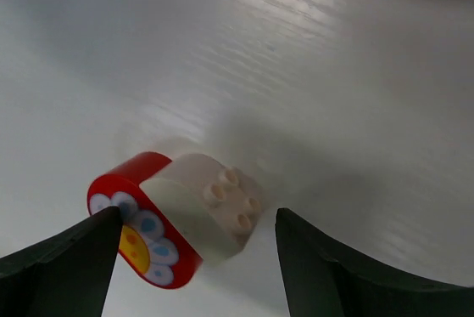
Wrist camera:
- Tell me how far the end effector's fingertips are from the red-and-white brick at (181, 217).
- 0.014 meters.
